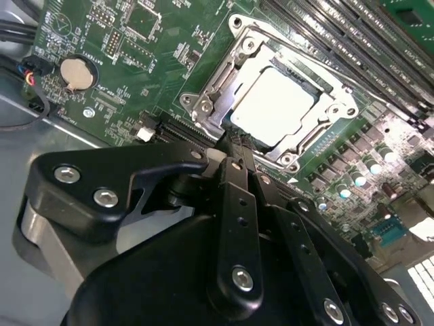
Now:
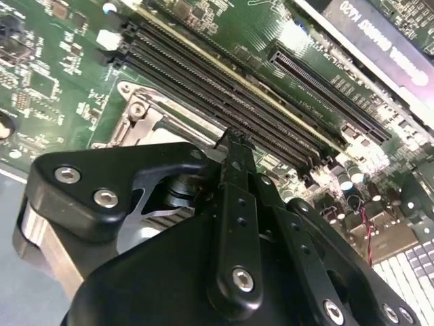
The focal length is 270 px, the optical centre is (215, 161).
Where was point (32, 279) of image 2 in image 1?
hidden
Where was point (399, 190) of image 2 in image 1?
out of view
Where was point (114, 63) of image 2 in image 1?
out of view
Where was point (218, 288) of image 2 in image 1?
on the gripper
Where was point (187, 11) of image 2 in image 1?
out of view
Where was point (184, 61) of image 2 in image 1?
out of view
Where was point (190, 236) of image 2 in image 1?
on the gripper
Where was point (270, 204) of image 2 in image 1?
on the gripper
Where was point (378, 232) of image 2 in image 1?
out of view
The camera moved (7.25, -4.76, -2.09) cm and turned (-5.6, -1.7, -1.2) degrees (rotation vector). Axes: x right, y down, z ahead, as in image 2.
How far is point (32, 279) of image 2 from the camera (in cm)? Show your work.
Match in image 1: hidden, so can't triangulate
Depth ≈ 29.8 cm
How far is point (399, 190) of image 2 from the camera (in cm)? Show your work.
Match in image 1: out of view, so can't triangulate
Depth ≈ 19.6 cm
